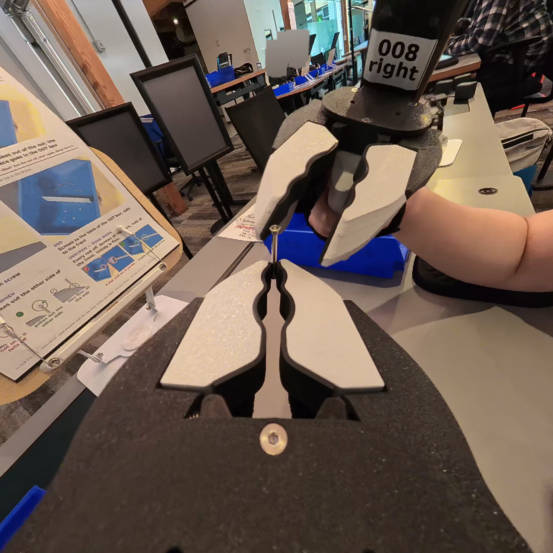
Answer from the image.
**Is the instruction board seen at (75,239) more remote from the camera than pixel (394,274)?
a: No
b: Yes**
a

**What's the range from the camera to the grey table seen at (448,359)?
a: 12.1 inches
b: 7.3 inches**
a

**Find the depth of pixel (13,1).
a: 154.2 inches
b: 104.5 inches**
b

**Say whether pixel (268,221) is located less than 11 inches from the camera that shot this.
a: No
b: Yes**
b

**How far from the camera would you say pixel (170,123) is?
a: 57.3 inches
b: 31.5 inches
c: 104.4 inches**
b

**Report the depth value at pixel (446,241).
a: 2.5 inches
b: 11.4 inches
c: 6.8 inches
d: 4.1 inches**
b

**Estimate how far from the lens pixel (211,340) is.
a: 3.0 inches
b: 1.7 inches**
a

